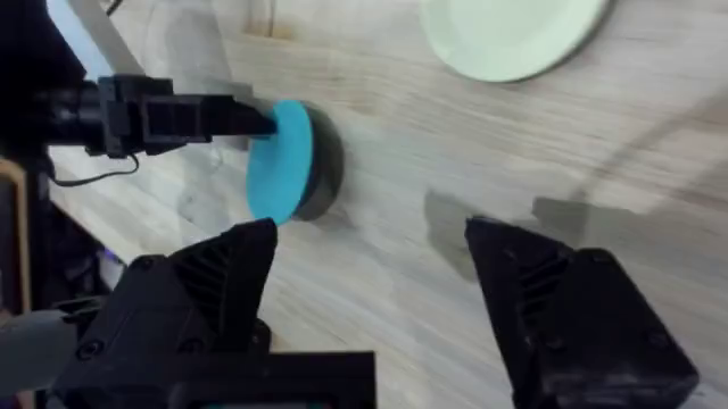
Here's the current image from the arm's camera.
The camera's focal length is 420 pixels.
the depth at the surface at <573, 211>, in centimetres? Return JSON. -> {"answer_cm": 25}
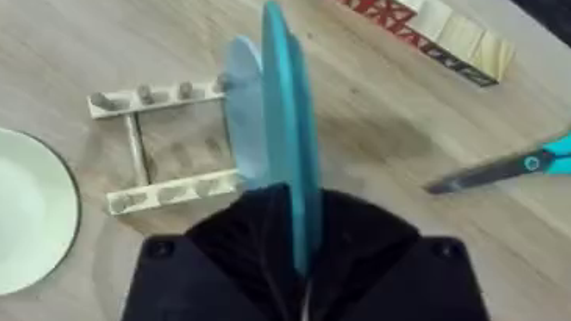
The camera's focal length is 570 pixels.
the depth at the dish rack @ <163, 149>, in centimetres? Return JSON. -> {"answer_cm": 42}
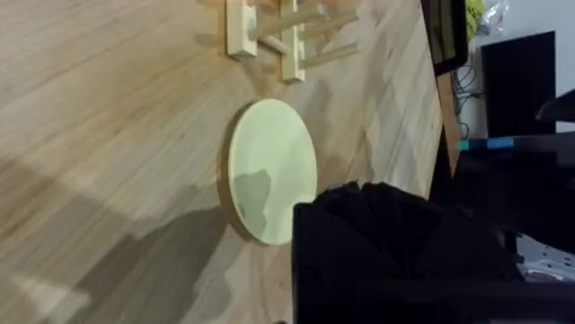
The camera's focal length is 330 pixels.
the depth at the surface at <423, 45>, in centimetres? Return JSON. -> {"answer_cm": 77}
